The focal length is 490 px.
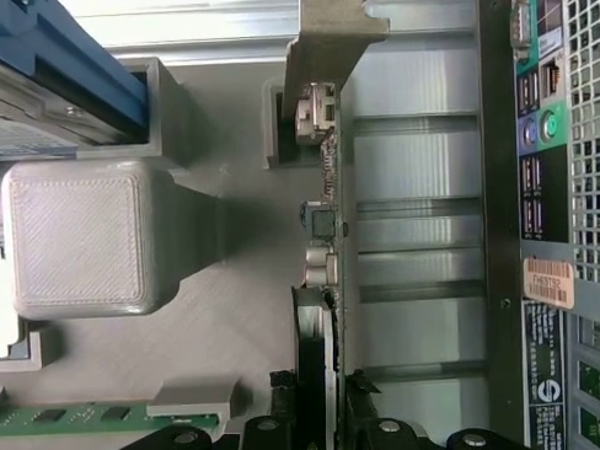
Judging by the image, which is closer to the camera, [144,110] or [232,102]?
[144,110]

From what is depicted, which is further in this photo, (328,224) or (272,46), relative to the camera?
(272,46)

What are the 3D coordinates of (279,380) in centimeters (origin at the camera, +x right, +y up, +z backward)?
(-0.6, -4.6, -14.1)

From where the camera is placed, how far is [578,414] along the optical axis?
0.689 feet

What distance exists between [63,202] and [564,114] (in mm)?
174

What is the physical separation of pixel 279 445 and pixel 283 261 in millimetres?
137

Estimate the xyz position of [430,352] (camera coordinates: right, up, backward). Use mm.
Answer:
(64, -62, -235)

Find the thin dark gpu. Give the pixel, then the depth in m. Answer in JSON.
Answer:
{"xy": [326, 272], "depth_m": 0.146}

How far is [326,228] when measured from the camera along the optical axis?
0.473ft

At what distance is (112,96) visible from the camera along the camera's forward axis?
157 mm

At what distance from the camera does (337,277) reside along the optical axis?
144 mm

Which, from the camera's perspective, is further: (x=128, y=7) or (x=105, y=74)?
(x=128, y=7)

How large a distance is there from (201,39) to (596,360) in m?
0.226

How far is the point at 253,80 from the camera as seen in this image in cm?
22.9

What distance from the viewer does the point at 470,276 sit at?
234 millimetres

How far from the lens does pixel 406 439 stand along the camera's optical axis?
3.90 inches

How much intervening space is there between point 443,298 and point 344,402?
0.374ft

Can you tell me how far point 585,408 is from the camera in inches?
8.10
